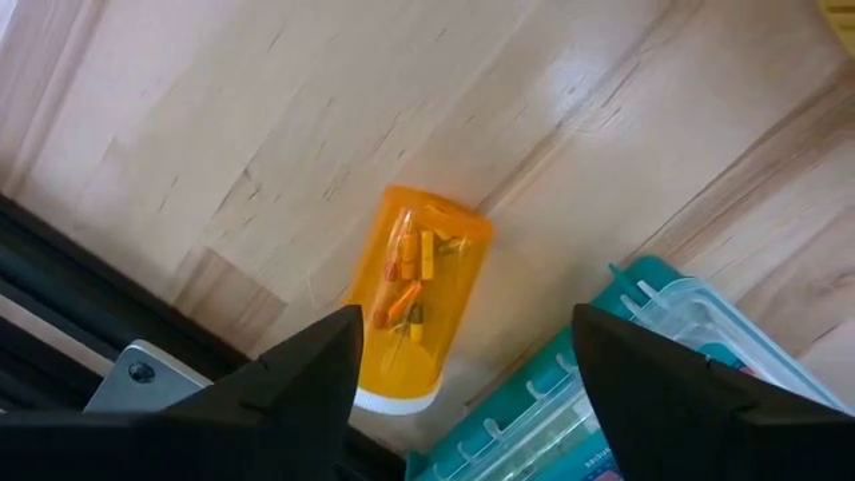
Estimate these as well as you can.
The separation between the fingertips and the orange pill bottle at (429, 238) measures 5.0cm.
